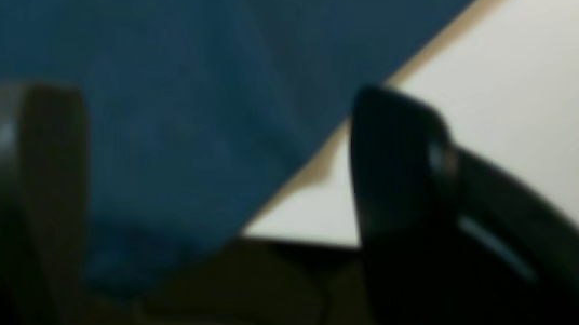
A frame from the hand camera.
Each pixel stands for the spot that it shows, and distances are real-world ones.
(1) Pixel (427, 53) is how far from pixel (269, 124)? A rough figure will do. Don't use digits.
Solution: six centimetres
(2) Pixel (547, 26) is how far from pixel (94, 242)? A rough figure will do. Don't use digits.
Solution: fifteen centimetres
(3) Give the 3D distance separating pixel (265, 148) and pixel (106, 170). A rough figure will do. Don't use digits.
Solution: four centimetres
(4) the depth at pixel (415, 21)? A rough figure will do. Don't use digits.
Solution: eighteen centimetres
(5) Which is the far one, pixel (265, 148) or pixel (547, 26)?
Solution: pixel (547, 26)
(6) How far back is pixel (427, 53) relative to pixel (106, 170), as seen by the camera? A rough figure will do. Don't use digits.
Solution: three centimetres
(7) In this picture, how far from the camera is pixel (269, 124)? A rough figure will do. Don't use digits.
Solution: seventeen centimetres
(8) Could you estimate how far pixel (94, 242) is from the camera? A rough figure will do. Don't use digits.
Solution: sixteen centimetres
